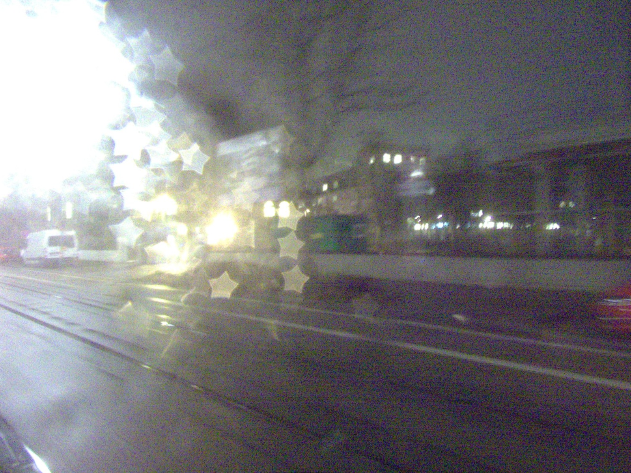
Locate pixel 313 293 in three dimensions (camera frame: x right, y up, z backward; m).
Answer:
(-0.05, -1.49, -10.62)

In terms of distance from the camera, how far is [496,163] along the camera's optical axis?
16.9m

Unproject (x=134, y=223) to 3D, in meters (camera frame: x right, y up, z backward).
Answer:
(-19.29, 1.38, -41.59)

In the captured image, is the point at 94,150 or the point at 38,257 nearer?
the point at 38,257

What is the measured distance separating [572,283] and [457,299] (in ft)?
11.6

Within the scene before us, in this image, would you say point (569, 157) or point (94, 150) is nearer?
point (569, 157)

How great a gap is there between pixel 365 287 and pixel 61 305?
7802 millimetres

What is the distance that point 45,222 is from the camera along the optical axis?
59397 millimetres

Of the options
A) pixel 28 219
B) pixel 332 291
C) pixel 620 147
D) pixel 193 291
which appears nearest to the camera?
pixel 332 291

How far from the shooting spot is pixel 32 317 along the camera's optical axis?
26.5 ft

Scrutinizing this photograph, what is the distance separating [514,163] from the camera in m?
16.5

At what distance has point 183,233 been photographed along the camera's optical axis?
4845cm

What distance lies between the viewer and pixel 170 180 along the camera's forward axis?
38.8 m

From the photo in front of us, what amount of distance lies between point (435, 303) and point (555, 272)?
417 centimetres

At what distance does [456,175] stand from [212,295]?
8204mm

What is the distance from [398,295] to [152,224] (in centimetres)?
4341

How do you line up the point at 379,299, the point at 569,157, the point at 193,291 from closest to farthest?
1. the point at 379,299
2. the point at 193,291
3. the point at 569,157

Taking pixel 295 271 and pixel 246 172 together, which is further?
pixel 246 172

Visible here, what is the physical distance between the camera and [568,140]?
1601 cm

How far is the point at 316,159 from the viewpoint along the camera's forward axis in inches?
446

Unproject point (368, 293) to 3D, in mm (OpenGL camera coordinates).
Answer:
(1345, -1414, -10031)

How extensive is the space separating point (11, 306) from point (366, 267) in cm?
1086

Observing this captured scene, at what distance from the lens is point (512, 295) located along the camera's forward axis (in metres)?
10.8
